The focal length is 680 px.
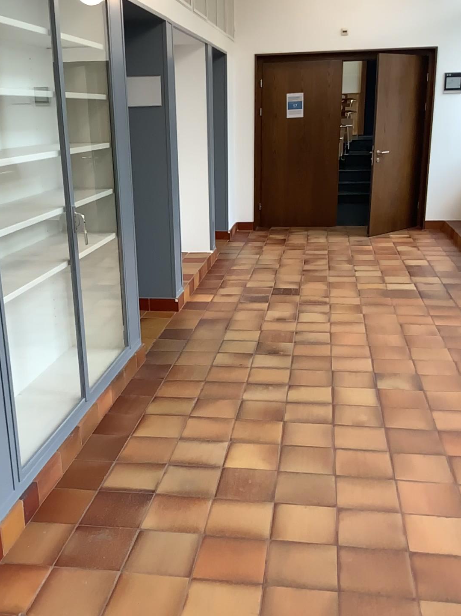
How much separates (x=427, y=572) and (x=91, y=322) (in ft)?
7.65

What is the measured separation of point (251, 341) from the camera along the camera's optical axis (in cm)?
472

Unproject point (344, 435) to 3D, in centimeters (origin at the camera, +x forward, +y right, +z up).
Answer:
(335, 56, -62)

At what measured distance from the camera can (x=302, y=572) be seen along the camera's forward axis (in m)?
2.33

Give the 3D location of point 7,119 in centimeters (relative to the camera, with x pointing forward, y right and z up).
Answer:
(331, -109, 92)

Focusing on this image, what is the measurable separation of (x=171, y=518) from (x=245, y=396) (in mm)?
1252

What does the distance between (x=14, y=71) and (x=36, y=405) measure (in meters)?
1.63

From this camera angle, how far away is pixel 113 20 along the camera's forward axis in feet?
11.8

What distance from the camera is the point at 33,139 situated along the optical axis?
11.0 feet

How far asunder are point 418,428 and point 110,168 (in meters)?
2.10

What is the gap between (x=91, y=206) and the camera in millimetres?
3513

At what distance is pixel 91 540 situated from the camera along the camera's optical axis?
250 cm

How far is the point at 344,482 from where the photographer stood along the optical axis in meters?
2.91

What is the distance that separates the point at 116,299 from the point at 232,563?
203cm

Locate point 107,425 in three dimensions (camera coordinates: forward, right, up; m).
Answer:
(3.47, -0.63, -0.60)

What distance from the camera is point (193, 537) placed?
8.30ft

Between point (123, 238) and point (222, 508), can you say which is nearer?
point (222, 508)

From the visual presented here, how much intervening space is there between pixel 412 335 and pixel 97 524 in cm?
291

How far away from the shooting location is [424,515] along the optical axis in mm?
2680
